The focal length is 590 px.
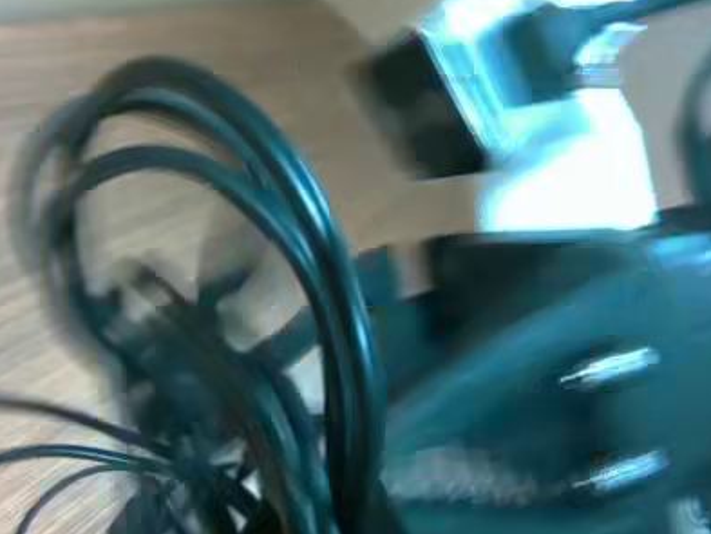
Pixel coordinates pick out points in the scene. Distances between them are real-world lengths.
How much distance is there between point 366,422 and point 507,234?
0.087m

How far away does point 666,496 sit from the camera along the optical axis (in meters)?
0.118

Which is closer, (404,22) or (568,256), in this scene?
(568,256)

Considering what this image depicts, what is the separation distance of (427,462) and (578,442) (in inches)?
1.21

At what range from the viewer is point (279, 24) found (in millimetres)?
797

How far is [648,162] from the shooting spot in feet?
2.510

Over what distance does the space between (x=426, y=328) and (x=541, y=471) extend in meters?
0.068

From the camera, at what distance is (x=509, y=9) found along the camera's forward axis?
0.139m

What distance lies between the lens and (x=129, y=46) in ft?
1.930

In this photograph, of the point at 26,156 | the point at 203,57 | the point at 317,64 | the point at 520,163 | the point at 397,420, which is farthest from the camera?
the point at 317,64

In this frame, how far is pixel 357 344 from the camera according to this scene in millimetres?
74

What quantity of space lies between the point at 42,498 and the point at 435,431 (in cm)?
28.7

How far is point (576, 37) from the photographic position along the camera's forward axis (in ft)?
0.476

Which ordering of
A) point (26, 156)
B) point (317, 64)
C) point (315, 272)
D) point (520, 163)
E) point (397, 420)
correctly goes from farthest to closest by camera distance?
point (317, 64)
point (26, 156)
point (520, 163)
point (397, 420)
point (315, 272)

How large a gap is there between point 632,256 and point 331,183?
0.539 meters

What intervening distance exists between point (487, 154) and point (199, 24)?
2.062ft

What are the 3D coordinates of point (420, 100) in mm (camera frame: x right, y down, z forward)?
(17, -44, 159)

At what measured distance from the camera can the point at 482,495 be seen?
4.40 inches

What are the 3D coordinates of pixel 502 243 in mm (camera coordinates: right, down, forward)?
(36, -6, 148)

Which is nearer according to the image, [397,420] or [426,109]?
[397,420]

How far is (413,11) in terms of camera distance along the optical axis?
2.799 ft

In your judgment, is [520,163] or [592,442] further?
[520,163]

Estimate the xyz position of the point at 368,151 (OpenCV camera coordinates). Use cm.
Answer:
(1.4, -14.0, 72.2)
